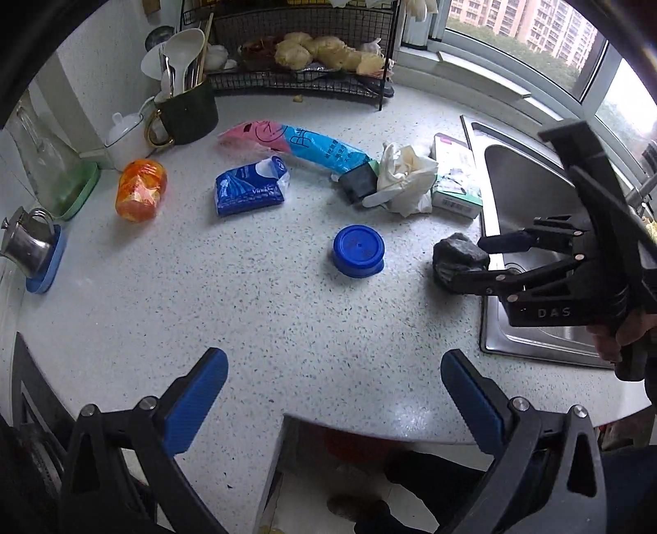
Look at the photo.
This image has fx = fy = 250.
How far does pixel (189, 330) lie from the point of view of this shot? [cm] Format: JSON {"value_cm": 18.8}
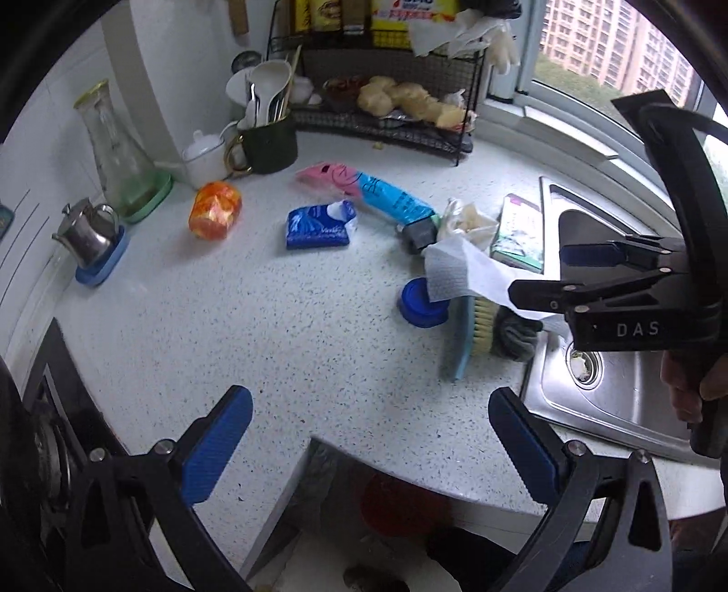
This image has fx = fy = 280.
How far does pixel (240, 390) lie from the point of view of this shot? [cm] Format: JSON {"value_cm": 9.8}
